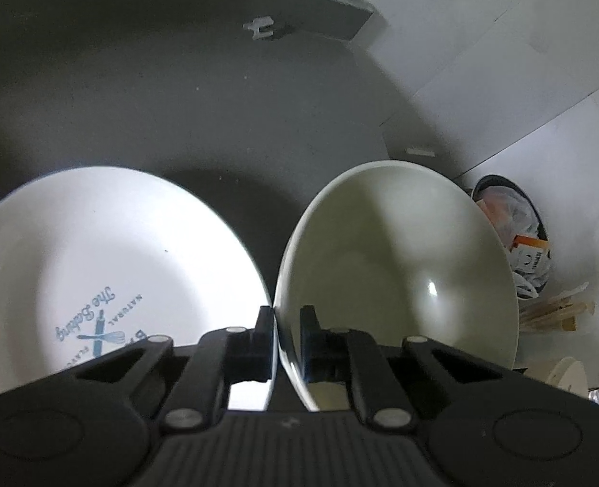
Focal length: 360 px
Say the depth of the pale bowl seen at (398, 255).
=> about 21.9 cm
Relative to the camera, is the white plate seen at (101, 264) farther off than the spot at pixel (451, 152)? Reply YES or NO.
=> NO
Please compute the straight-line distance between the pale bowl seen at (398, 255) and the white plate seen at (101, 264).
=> about 17.5 cm
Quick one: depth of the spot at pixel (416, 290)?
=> about 22.3 cm
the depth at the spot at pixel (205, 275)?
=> about 19.0 cm
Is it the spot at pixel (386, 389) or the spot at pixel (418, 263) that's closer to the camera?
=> the spot at pixel (386, 389)
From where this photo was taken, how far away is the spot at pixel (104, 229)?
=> about 17.8 cm
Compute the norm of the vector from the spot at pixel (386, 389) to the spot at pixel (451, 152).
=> about 72.1 cm
